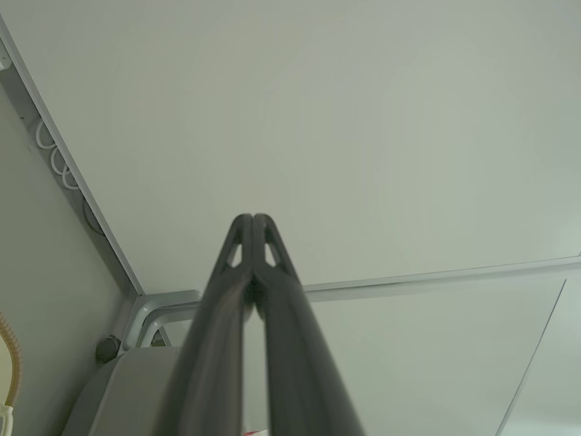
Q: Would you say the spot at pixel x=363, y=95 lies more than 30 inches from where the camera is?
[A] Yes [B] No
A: [B]
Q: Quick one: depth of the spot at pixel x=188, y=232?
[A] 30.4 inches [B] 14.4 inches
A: [A]
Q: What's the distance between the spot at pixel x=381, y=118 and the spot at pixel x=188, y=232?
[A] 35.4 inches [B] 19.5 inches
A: [B]
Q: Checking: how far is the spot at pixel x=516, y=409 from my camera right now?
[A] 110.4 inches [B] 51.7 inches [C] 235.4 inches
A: [B]
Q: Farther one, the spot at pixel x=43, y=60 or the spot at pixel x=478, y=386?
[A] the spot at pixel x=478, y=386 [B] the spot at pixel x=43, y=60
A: [A]
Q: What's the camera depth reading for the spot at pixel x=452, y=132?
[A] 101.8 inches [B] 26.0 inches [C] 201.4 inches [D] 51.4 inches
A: [B]
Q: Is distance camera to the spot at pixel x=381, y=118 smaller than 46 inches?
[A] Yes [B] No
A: [A]
